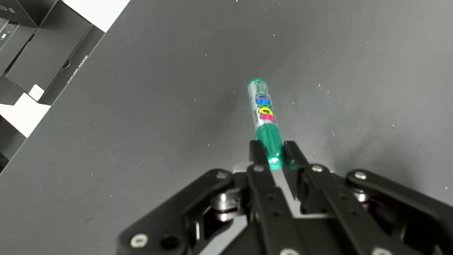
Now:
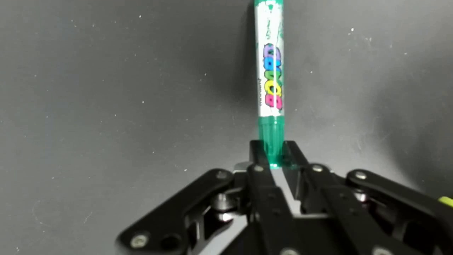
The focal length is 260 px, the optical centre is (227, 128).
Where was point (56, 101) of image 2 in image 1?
[146, 90]
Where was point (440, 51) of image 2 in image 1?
[366, 106]
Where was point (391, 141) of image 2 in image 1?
[333, 152]
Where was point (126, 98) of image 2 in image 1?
[186, 96]
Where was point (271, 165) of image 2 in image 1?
moved
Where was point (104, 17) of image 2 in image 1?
[187, 51]
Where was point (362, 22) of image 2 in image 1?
[325, 82]
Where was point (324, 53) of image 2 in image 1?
[302, 94]
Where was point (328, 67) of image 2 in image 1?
[303, 102]
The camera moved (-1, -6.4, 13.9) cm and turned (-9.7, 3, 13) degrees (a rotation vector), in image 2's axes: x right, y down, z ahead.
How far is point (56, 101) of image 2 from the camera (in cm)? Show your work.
In image 1: (146, 90)
Lens distortion: small
Without the rotation = (146, 90) rotated by (9.7, -3, -13) degrees = (116, 65)
Parallax in x = 116 − 56 = 60 px
Pixels from centre = 116 − 227 = -111 px
Depth = (focal length × move right − pixels from centre × move ahead) / parallax = (260 × (-1) − (-111) × 13.9) / 60 = (-260 − (-1542.9)) / 60 = 1282.9 / 60 = 21.4 cm
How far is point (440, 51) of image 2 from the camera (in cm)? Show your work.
In image 1: (366, 106)
Lens distortion: small
Without the rotation = (366, 106) rotated by (9.7, -3, -13) degrees = (340, 32)
Parallax in x = 340 − 440 = -100 px
Pixels from centre = 340 − 227 = 113 px
Depth = (focal length × move right − pixels from centre × move ahead) / parallax = (260 × (-1) − 113 × 13.9) / (-100) = (-260 − 1570.7) / (-100) = -1830.7 / (-100) = 18.3 cm
